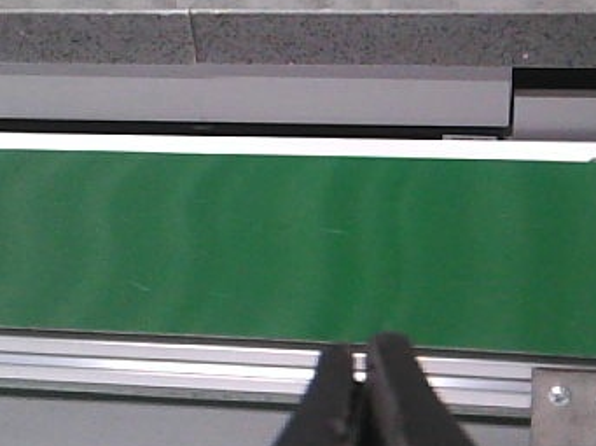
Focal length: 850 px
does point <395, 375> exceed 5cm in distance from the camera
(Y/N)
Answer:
Y
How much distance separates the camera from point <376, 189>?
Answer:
approximately 40.3cm
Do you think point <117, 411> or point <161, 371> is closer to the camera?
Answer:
point <161, 371>
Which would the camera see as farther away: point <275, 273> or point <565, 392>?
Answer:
point <275, 273>
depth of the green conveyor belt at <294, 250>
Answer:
approximately 36.4cm
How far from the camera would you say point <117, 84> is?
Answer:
approximately 64.9cm
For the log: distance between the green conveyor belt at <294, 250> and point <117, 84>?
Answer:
approximately 33.6cm
